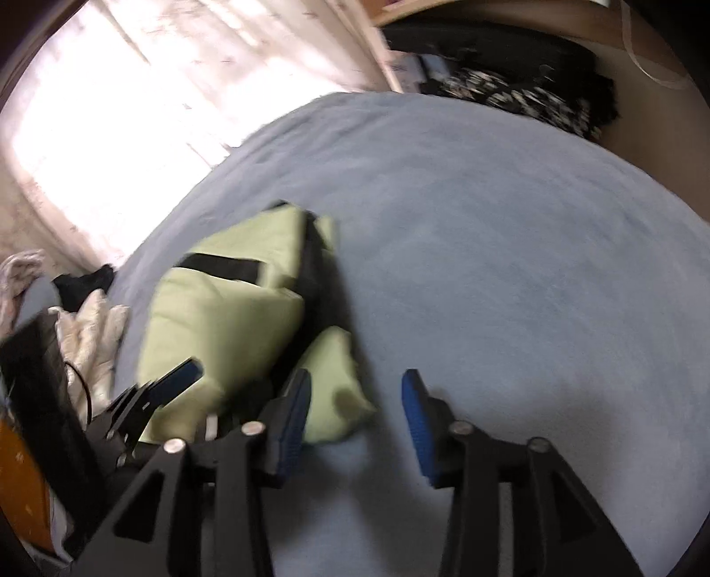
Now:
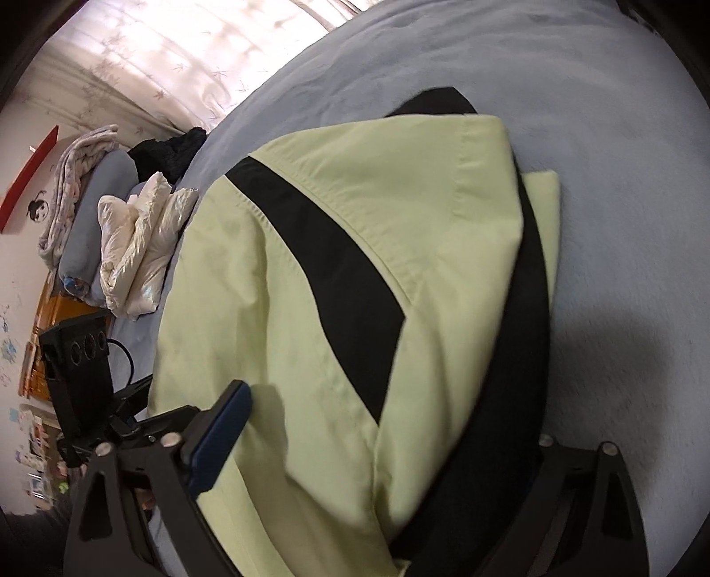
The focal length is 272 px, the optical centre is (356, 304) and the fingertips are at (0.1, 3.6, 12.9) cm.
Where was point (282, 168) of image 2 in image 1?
[219, 252]
